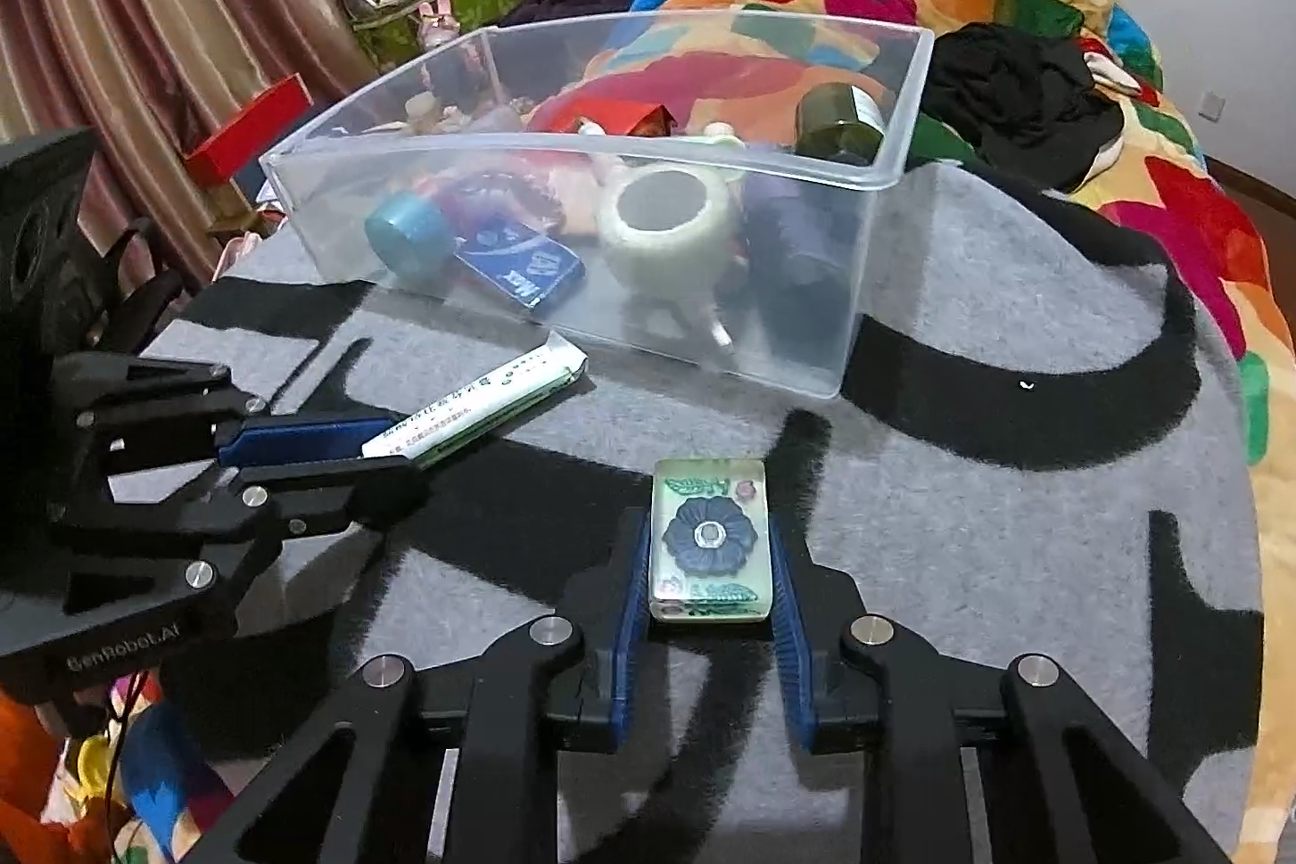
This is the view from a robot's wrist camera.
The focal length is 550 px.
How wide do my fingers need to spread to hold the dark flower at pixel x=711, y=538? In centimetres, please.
1.8 cm
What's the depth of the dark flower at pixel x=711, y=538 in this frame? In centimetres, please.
11.3 cm
